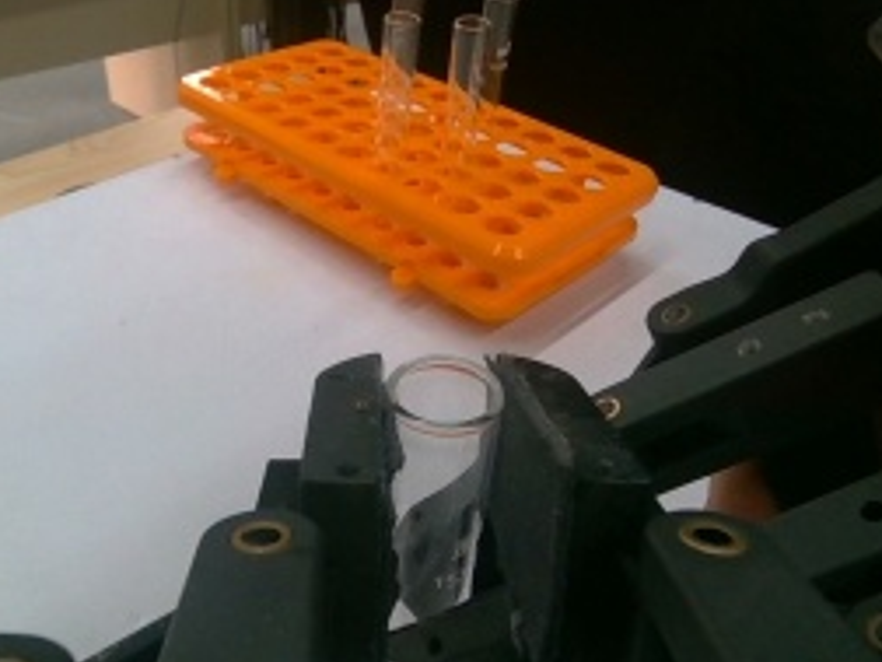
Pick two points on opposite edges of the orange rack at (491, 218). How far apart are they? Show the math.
Physical size ≈ 24.5 cm
Edges: (182, 84), (599, 258)
Size in pixels = √((599 - 182)² + (258 - 84)²) = 452 px
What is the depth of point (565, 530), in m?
0.079
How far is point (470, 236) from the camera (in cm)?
31.9
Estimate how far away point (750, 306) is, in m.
0.129
